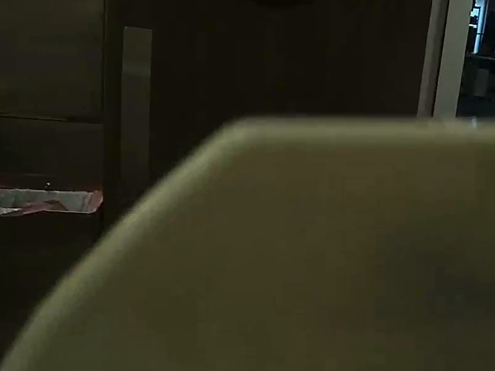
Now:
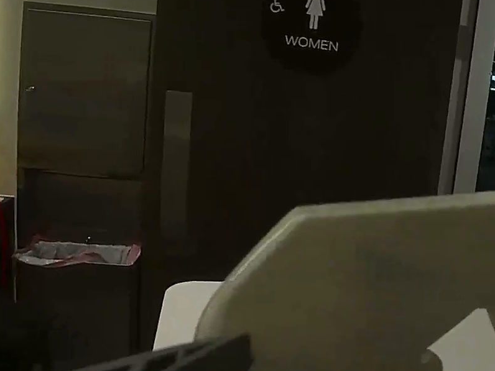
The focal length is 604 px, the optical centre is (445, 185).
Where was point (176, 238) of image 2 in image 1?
[138, 183]
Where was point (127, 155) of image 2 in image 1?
[85, 97]
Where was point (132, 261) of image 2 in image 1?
[95, 209]
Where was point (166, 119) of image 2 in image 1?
[124, 59]
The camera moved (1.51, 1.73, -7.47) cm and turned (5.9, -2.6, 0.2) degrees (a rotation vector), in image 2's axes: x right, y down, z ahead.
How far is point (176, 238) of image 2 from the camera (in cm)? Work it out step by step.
Match in image 1: (138, 183)
Lens distortion: too large to triangulate
Depth ≈ 180.5 cm
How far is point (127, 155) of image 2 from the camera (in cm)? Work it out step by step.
Match in image 1: (85, 97)
Lens distortion: too large to triangulate
Depth ≈ 191.2 cm
